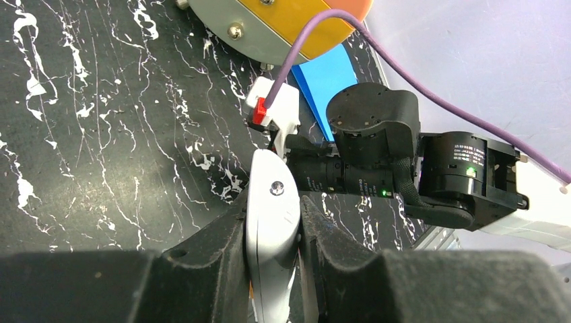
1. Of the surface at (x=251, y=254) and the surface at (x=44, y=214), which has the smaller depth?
The surface at (x=251, y=254)
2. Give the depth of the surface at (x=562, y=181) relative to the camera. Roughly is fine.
About 242 millimetres
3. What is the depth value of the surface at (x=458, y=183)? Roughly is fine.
About 238 millimetres
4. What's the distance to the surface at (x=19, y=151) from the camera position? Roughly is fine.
About 283 millimetres
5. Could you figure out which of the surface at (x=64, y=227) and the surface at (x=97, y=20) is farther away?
The surface at (x=97, y=20)
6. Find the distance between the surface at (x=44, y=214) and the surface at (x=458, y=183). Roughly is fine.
About 385 millimetres
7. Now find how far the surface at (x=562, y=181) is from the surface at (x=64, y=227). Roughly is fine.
About 462 millimetres
